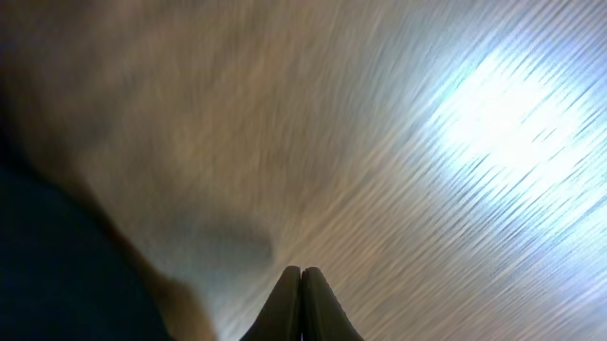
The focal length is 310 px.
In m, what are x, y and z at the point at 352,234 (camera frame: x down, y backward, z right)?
(0.023, -0.110, 0.018)

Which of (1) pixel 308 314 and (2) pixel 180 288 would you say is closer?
(1) pixel 308 314

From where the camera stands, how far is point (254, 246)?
109mm

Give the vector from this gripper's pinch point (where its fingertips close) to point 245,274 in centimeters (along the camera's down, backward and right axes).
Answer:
(0.3, -1.7, -2.0)

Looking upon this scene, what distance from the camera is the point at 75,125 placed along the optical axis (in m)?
0.092

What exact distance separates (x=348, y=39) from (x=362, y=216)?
58 millimetres

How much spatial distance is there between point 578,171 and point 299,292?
0.359 ft

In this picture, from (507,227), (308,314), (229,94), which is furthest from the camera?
(507,227)

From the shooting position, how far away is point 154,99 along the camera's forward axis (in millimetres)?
92

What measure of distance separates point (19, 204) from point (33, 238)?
12mm

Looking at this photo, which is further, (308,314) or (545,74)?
(545,74)

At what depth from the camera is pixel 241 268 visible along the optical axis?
0.364 feet

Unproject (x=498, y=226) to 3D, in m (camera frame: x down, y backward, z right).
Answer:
(0.021, -0.114, 0.074)

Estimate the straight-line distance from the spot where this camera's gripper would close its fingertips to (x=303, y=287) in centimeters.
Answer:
1.3

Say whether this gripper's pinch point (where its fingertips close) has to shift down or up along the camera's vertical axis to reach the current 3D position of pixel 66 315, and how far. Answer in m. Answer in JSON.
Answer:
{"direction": "down", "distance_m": 0.018}

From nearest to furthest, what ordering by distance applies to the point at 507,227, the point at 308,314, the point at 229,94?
the point at 308,314
the point at 229,94
the point at 507,227

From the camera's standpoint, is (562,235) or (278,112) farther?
(562,235)

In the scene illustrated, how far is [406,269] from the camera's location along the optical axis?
0.383 feet

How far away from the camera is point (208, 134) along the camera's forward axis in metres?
0.096

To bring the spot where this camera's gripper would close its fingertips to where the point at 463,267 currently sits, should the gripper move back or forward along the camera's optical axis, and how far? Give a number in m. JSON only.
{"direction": "forward", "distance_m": 0.024}

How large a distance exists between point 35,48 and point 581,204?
187mm

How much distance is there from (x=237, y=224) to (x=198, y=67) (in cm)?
5.2

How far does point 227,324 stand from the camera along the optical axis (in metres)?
0.118

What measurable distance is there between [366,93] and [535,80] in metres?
0.056

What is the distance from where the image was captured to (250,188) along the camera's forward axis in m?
0.102

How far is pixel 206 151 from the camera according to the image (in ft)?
0.319

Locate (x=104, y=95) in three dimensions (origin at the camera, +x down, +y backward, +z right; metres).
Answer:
(-0.022, -0.090, -0.058)
